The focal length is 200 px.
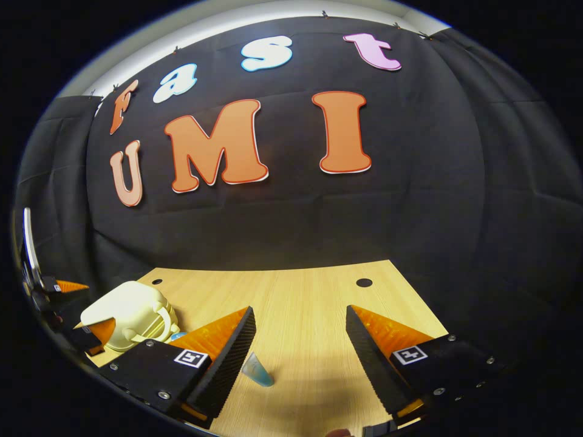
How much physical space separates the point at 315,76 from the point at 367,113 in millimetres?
210

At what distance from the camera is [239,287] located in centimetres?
61.7

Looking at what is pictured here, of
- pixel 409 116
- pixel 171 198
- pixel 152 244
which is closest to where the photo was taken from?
pixel 409 116

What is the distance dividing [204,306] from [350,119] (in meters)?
0.79

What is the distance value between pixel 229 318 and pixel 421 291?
882mm

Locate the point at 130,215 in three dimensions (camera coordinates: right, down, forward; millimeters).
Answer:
(-738, -25, 672)

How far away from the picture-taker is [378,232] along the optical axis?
0.62 metres

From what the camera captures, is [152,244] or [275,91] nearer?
[275,91]

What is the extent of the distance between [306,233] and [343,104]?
0.48m

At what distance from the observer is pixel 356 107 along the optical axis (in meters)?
0.48

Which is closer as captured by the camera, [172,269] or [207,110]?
[207,110]

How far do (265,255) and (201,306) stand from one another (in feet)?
1.00

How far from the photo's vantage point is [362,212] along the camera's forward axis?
23.62 inches

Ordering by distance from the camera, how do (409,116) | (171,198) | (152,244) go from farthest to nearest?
(152,244), (171,198), (409,116)

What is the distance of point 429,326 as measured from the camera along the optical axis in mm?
306

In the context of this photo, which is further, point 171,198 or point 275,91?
point 171,198

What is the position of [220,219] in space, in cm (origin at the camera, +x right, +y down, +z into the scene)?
(-24.4, 0.3, 64.5)

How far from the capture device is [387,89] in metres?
0.44

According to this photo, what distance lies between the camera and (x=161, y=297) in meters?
0.37

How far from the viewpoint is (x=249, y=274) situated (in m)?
0.70

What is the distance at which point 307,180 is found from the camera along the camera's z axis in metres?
0.58

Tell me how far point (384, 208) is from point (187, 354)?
64.4 cm

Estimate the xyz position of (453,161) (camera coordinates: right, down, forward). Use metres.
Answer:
(0.573, -0.238, 0.486)
